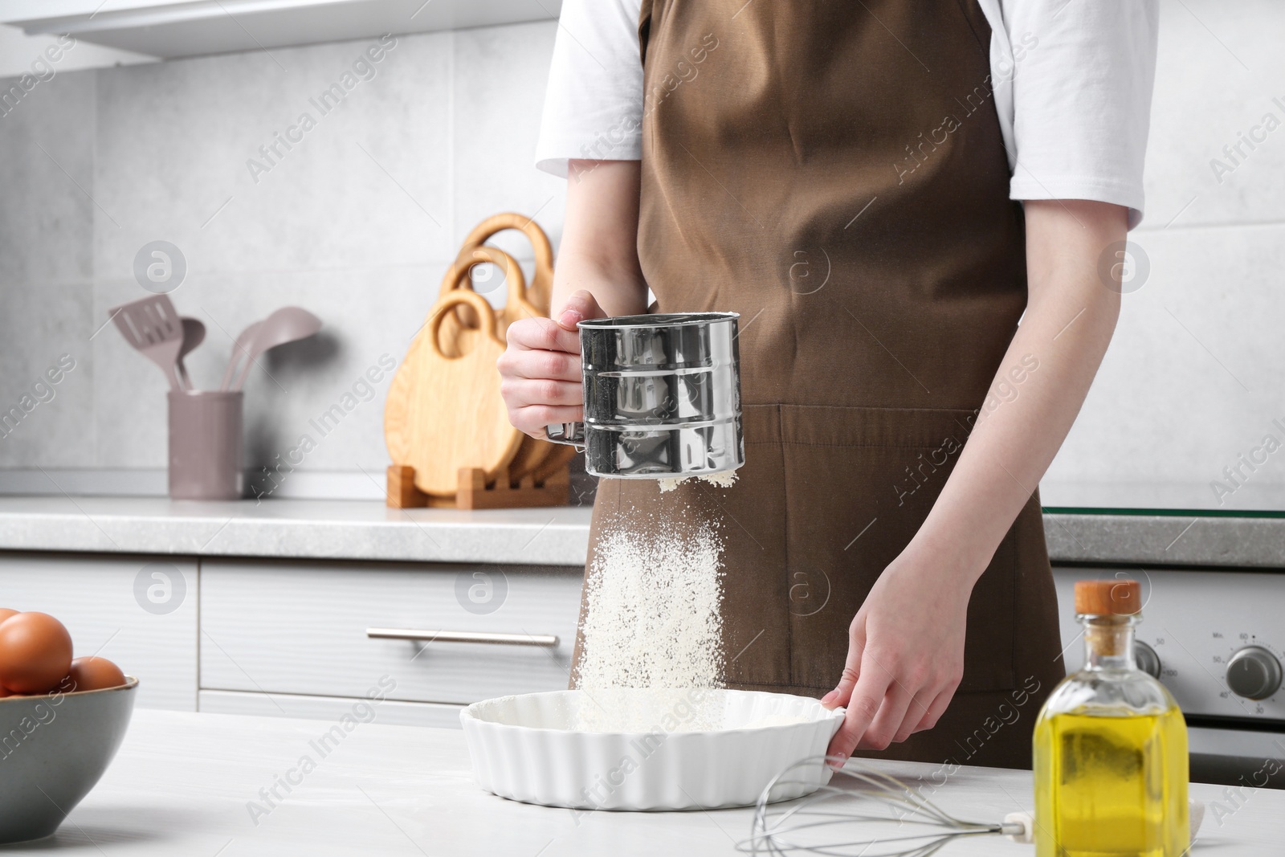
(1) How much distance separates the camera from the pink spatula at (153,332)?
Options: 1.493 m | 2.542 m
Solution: 2.542 m
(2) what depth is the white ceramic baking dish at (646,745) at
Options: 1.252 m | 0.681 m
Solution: 1.252 m
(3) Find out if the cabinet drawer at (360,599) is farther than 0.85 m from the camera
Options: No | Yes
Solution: Yes
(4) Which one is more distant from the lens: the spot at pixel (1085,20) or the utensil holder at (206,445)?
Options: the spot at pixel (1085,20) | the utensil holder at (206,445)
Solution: the utensil holder at (206,445)
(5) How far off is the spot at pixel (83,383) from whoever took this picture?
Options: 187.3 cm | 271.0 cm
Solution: 271.0 cm
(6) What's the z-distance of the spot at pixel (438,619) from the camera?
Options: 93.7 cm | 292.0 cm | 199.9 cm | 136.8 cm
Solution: 199.9 cm
